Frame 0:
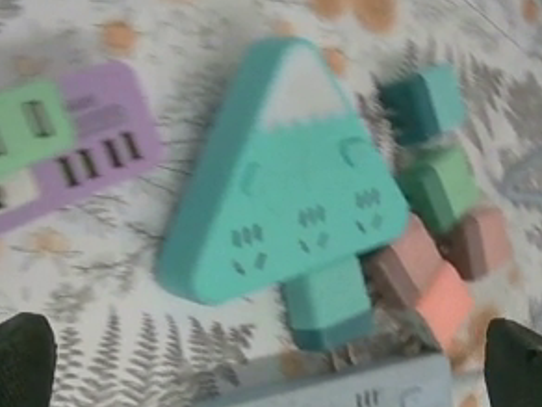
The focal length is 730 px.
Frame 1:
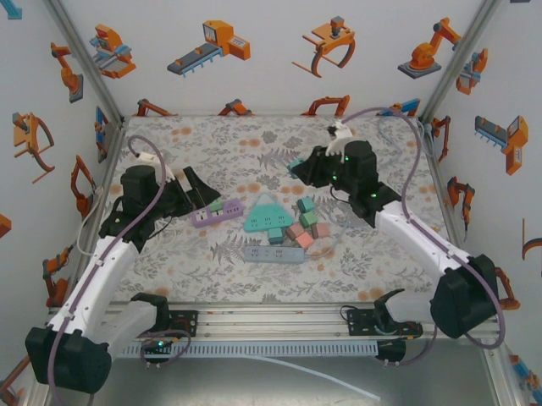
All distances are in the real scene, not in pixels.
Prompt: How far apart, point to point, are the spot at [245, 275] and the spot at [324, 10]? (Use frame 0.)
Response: 17.7 centimeters.

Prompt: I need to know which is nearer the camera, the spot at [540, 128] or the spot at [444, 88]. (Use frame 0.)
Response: The spot at [444, 88].

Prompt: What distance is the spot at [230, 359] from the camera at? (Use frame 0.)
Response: 37.4 centimeters.

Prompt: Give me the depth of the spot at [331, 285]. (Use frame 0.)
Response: 38.6 centimeters.

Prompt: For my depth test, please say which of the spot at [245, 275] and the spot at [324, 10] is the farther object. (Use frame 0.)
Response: The spot at [324, 10].

